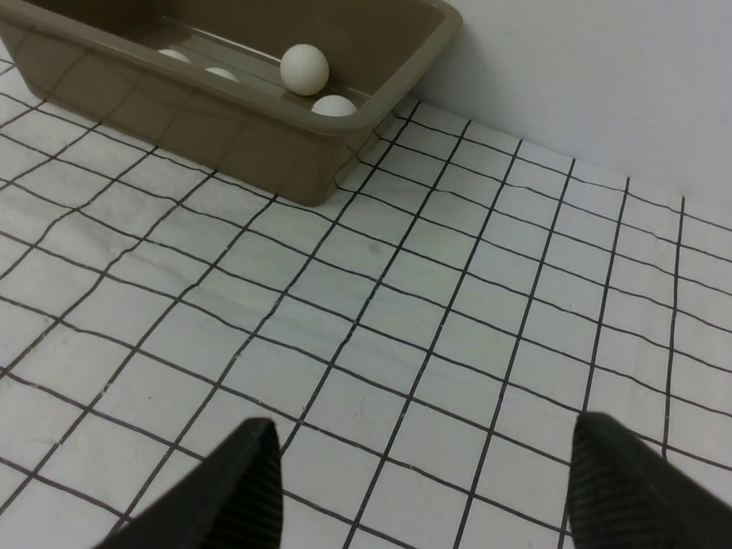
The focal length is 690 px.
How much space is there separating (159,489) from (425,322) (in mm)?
180

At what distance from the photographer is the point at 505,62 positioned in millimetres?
569

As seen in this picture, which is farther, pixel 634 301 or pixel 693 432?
pixel 634 301

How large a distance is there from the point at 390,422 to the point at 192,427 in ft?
0.332

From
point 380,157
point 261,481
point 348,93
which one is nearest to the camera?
point 261,481

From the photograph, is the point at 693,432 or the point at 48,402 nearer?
the point at 48,402

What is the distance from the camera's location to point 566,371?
0.414m

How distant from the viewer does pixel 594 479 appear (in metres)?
0.103

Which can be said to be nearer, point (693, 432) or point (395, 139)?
point (693, 432)

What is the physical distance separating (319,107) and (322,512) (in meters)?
0.307

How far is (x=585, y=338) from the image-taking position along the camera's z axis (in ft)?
1.434

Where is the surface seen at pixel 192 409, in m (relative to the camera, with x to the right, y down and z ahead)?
(-0.088, 0.069, 0.357)

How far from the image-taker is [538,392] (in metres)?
0.399

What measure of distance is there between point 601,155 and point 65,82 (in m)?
0.417

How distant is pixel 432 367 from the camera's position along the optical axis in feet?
1.313

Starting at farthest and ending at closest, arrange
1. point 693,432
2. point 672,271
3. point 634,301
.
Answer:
point 672,271 → point 634,301 → point 693,432

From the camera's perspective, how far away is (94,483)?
0.324 meters

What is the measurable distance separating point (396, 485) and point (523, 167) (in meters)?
0.320

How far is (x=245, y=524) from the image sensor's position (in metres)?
0.095

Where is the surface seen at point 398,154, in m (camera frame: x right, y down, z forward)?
(0.026, -0.097, 0.556)

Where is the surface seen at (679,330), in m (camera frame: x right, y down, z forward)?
(0.210, 0.038, 0.455)

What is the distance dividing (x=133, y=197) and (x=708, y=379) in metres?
0.389

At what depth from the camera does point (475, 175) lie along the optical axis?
55.2 centimetres
